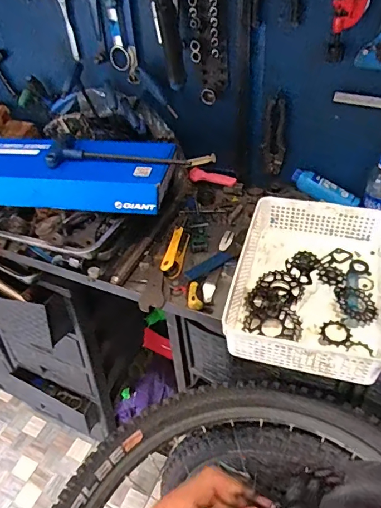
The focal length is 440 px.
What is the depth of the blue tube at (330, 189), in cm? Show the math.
Endpoints: (294, 171), (357, 206)
Actual size ≈ 15.7 cm
Apparent size = √((357 - 294)² + (206 - 171)²) = 72 px
Depth = focal length × actual size / apparent size = 440 × 15.7 / 72 = 95.9 cm
